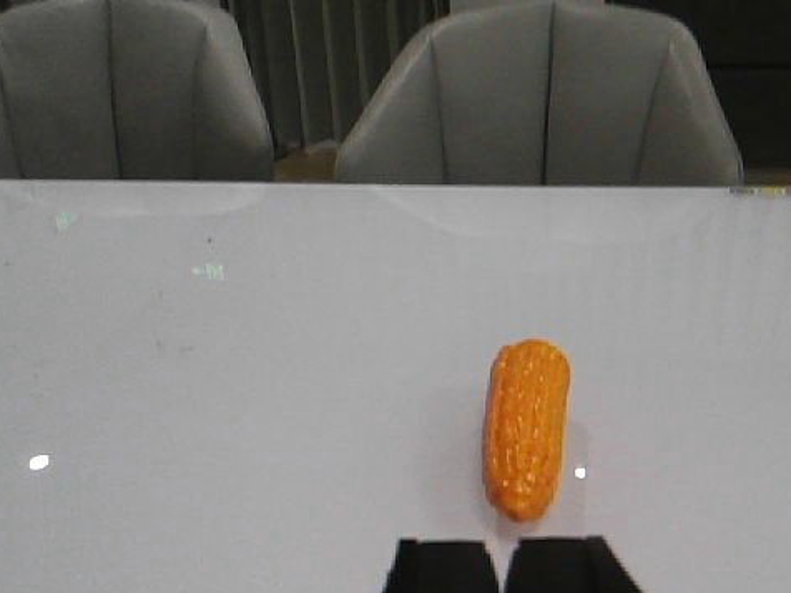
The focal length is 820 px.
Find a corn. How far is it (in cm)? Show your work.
Position in the image: (530, 369)
Opposite edges: (486, 426), (562, 434)
Apparent size = √((562 − 486)² + (434 − 426)²) = 76 px
Actual size ≈ 3.8 cm
Depth = focal length × actual size / apparent size = 820 × 3.8 / 76 = 41.0 cm
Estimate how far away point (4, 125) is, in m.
1.147
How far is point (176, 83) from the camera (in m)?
1.147
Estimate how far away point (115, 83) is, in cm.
118.0
